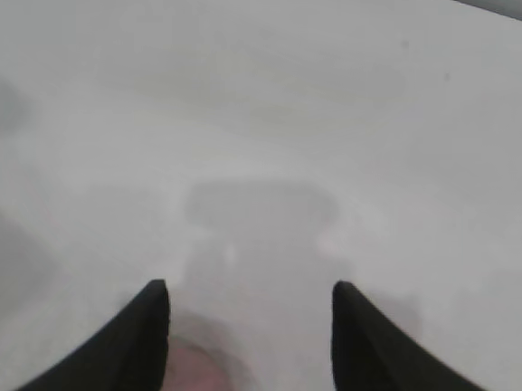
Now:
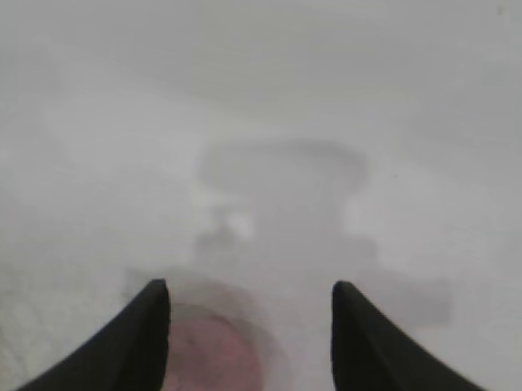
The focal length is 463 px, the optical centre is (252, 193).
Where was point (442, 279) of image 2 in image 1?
[401, 311]
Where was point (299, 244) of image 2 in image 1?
[273, 278]
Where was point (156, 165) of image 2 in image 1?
[142, 203]
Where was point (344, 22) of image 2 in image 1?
[313, 80]
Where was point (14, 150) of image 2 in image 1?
[9, 188]
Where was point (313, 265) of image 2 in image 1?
[285, 298]
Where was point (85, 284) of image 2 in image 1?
[71, 315]
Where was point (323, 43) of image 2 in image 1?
[295, 98]
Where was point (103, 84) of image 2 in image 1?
[95, 129]
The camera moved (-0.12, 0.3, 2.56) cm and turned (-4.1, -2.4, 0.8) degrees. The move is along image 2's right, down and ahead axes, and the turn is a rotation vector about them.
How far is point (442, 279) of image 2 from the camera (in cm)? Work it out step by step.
Same point in image 1: (401, 311)
Lens distortion: small
With the camera's turn undone = (401, 311) rotated by (4.1, 2.4, -0.8) degrees = (422, 276)
Shift in x = 422 - 442 = -20 px
Pixels from centre = 422 - 252 = 170 px
Depth = (focal length × move right - pixels from centre × move ahead) / shift = (463 × (-0.12) - 170 × 2.56) / (-20) = (-55.56 - 435.2) / (-20) = -490.76 / (-20) = 24.5 cm
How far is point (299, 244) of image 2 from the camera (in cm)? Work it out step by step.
Same point in image 1: (273, 278)
Lens distortion: small
With the camera's turn undone = (273, 278) rotated by (4.1, 2.4, -0.8) degrees = (293, 244)
Shift in x = 293 - 299 = -6 px, too small to triangulate
Depth ≈ 25.5 cm
